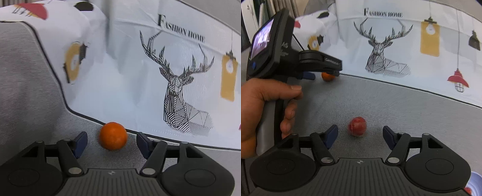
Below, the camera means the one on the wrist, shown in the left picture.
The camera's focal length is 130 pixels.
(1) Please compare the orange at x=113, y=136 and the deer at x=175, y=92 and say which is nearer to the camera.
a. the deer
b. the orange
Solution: b. the orange
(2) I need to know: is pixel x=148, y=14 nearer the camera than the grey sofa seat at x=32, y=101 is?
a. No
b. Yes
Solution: a. No
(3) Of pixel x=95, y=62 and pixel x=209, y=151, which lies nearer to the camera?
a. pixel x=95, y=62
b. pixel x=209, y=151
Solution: b. pixel x=209, y=151
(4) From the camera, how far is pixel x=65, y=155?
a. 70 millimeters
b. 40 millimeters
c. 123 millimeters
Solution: a. 70 millimeters
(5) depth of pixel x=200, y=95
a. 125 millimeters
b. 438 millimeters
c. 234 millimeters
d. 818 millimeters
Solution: c. 234 millimeters
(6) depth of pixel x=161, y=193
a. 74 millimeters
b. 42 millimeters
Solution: b. 42 millimeters
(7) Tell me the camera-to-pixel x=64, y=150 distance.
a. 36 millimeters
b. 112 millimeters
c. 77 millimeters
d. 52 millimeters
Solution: c. 77 millimeters
